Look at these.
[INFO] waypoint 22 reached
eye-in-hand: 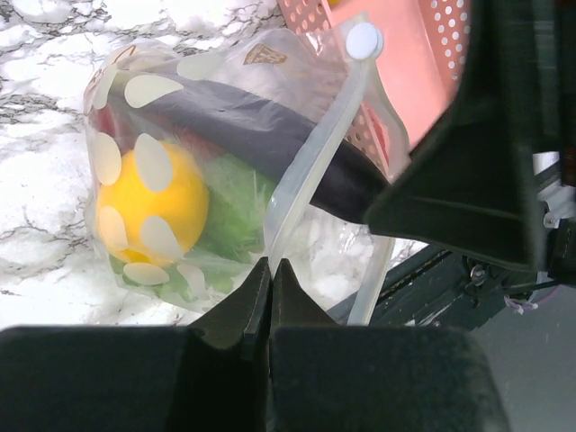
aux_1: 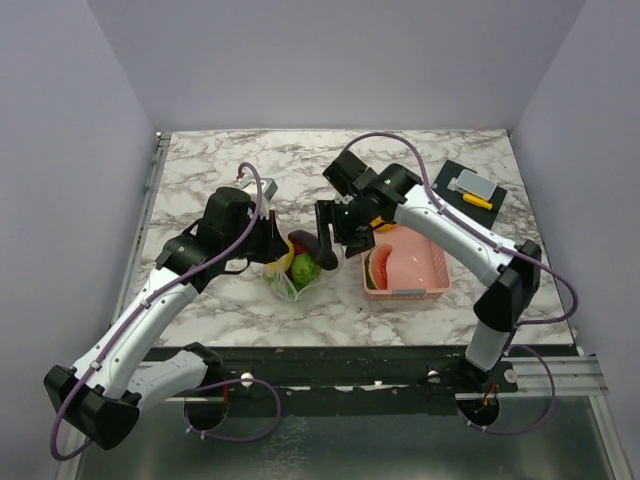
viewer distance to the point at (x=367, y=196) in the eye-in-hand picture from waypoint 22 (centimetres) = 21.3
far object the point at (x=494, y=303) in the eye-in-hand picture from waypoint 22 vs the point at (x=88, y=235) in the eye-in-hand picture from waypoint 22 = point at (x=494, y=303) in the eye-in-hand picture from waypoint 22
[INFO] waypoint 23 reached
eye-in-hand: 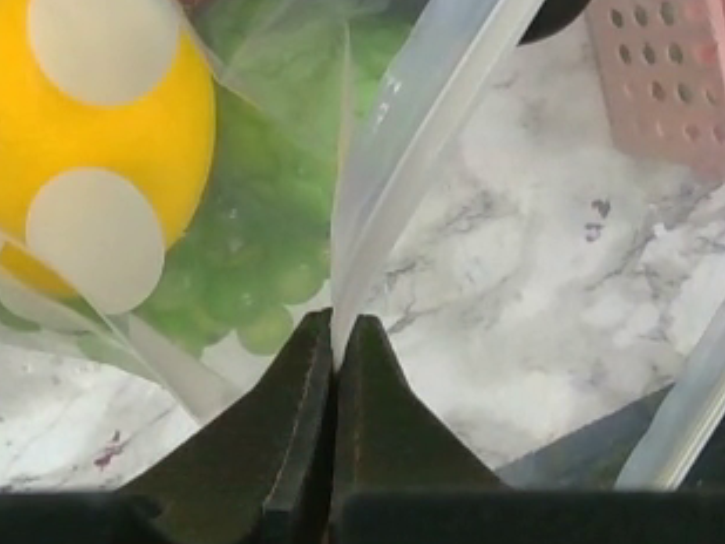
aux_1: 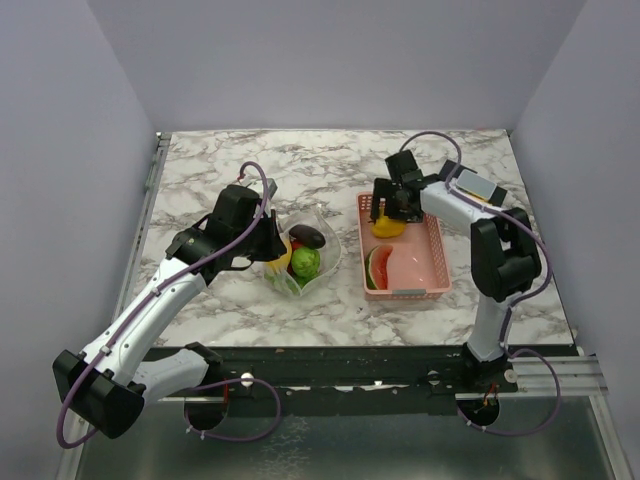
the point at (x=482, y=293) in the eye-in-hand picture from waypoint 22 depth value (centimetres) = 51.2
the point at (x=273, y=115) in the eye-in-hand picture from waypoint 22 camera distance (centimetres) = 19.7
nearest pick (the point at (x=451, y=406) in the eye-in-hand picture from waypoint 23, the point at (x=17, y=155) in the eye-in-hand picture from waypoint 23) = point at (x=17, y=155) in the eye-in-hand picture from waypoint 23
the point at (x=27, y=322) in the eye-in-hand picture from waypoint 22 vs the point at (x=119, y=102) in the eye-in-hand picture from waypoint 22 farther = point at (x=27, y=322) in the eye-in-hand picture from waypoint 22
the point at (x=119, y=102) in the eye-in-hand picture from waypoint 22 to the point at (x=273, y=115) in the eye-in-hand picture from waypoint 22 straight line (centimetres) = 9.2
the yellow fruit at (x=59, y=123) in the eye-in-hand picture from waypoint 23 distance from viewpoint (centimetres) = 18.7
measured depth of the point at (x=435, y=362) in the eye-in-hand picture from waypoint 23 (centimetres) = 37.8
